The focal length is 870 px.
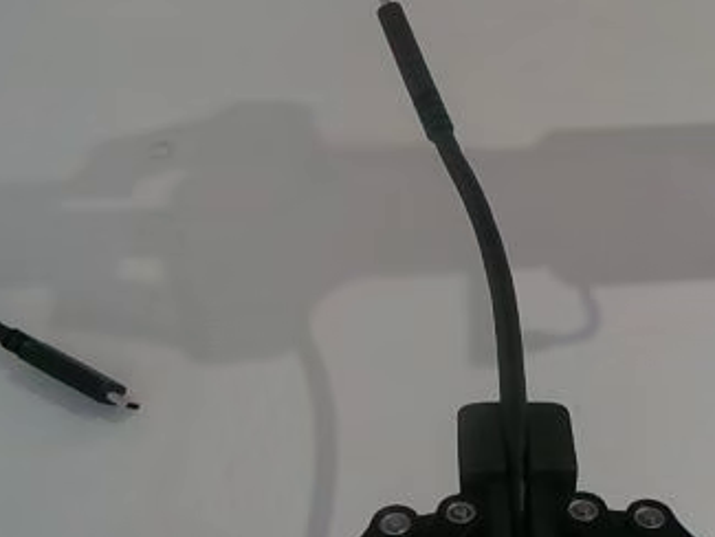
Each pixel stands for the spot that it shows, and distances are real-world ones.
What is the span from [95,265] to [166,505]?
8.6 centimetres

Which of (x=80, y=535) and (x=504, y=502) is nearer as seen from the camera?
(x=504, y=502)

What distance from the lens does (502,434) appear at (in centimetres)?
16.1

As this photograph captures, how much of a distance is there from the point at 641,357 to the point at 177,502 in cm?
13.4

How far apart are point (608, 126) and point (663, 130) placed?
1.9 centimetres

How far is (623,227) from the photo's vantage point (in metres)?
0.27

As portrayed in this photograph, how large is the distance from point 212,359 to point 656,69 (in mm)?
189

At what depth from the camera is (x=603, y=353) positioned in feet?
0.80

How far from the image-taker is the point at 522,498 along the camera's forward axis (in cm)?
15.1

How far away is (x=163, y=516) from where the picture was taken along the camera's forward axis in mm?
230

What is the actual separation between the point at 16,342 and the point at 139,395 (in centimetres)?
3.7

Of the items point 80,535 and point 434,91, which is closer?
point 80,535

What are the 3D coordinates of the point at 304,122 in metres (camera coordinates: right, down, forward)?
(-0.017, -0.050, 0.312)

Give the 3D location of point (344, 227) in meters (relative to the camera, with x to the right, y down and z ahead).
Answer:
(-0.003, -0.013, 0.282)

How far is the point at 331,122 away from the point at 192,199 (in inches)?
2.16

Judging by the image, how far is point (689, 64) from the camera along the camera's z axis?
12.28 inches

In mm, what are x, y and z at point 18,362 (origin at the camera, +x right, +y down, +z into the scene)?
(-96, 27, 263)

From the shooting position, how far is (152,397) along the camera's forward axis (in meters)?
0.25

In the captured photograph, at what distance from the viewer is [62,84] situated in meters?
0.33

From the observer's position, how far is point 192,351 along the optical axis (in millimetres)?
260

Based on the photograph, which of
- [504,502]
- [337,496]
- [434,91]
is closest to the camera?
[504,502]

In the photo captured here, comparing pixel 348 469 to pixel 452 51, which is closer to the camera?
pixel 348 469

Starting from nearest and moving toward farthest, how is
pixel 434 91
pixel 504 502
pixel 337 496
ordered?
pixel 504 502, pixel 337 496, pixel 434 91
